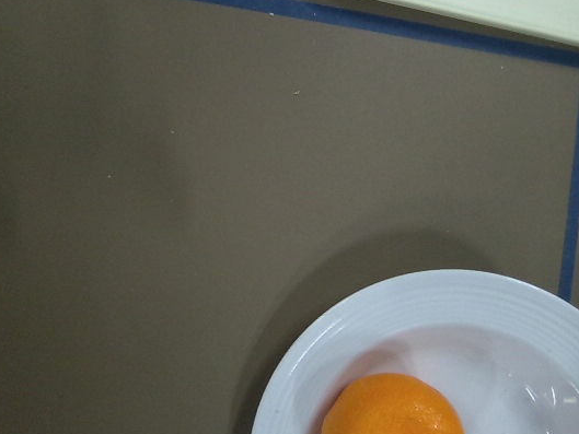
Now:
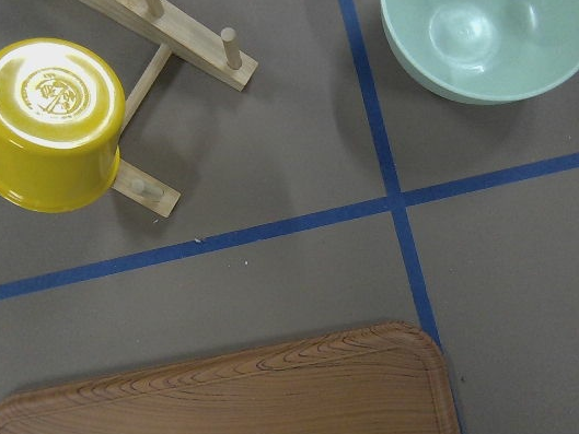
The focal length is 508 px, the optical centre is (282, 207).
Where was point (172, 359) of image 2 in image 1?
out of view
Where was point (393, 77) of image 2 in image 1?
out of view
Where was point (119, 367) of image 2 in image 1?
out of view
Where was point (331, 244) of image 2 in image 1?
out of view
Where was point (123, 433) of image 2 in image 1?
out of view
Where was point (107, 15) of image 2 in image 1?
out of view
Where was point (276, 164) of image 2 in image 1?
out of view
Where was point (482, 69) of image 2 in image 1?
out of view
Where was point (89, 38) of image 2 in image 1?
out of view
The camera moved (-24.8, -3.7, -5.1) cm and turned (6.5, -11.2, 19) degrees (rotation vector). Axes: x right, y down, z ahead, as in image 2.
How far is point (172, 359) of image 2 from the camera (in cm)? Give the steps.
Same point in image 1: out of view, so can't triangulate
Estimated depth ≈ 33.3 cm
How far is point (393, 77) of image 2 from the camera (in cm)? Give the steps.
Same point in image 1: out of view, so can't triangulate
Estimated depth ≈ 34.9 cm
